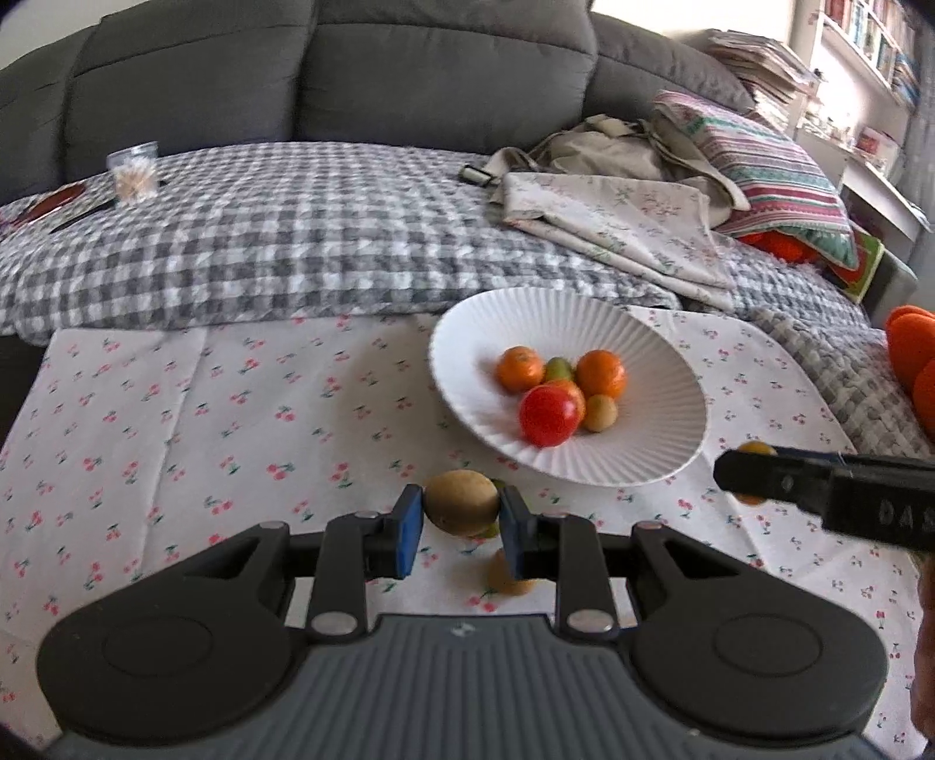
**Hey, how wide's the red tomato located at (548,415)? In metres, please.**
0.037 metres

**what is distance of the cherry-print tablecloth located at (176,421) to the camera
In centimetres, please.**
27.0 centimetres

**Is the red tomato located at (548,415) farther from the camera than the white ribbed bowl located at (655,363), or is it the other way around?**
the white ribbed bowl

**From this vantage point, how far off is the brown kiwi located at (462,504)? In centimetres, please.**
13.5 centimetres

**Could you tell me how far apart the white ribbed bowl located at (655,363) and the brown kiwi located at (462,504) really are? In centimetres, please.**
27.3 centimetres

